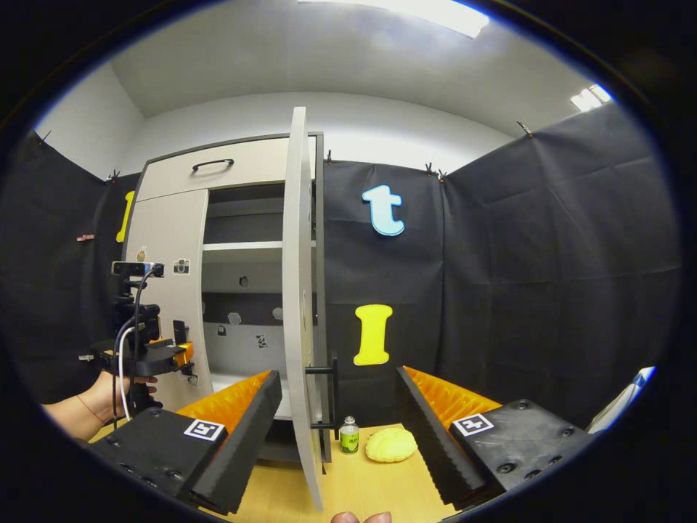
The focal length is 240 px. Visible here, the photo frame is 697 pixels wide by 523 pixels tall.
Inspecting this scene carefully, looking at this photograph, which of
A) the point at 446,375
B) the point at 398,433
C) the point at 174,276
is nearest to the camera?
the point at 174,276

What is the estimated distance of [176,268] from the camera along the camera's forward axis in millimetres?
347

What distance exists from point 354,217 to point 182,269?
639 millimetres

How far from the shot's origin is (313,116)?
1398 mm

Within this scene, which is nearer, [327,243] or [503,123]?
[327,243]

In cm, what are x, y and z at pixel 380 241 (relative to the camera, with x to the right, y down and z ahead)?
(11.8, -8.4, 85.9)

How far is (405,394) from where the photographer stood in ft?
0.381

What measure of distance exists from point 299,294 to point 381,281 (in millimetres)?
632

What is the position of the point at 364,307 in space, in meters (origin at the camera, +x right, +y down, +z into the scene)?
(0.054, 0.178, 0.781)

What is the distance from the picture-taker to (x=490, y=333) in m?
0.675

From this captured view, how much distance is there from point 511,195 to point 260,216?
912mm

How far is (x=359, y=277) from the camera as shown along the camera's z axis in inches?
31.64

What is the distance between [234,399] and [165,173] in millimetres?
593

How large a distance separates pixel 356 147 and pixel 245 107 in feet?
3.594

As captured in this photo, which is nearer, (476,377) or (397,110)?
(476,377)

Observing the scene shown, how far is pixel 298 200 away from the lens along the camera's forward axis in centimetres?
21.5

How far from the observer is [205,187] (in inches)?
16.49

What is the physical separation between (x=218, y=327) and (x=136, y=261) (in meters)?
0.409

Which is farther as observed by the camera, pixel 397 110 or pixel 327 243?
pixel 397 110

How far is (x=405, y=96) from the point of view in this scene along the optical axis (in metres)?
1.556

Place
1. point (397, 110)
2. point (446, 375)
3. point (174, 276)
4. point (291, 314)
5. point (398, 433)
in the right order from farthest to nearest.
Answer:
point (397, 110) > point (446, 375) > point (398, 433) > point (174, 276) > point (291, 314)

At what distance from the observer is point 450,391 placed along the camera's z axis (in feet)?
0.324

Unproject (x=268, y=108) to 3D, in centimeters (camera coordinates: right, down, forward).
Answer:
(-58.3, -134.1, 135.8)
